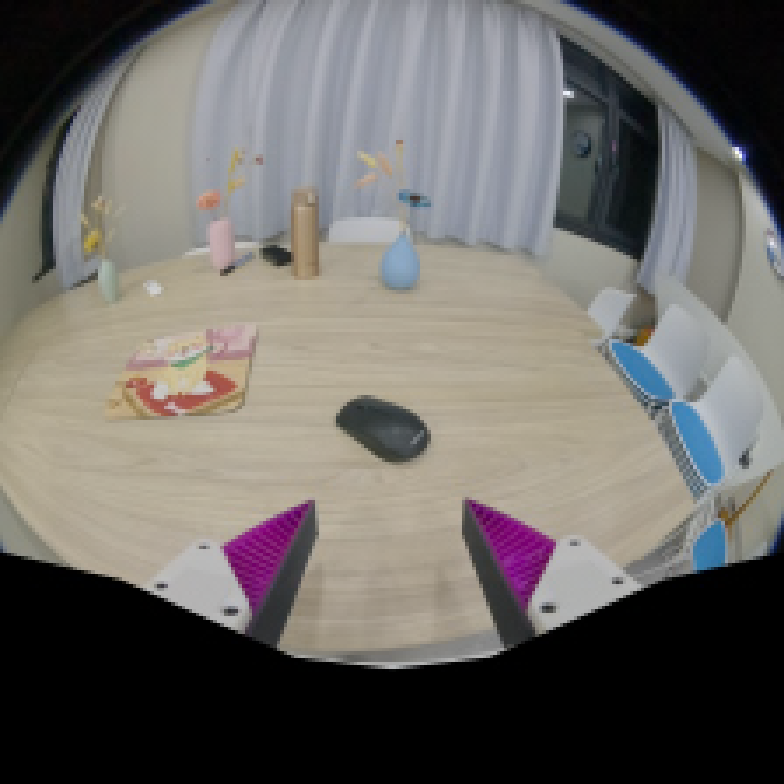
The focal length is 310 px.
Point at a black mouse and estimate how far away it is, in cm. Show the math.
Pixel: (393, 435)
Endpoints: (369, 446), (399, 407)
Span in pixels = √((399 − 369)² + (446 − 407)²) = 49 px
Physical span ≈ 5.3 cm
Depth = focal length × physical span ÷ span in pixels = 310 × 5.3 ÷ 49 = 33.5 cm
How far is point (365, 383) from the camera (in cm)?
41.5
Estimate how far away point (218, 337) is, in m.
0.460
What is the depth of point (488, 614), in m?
0.207
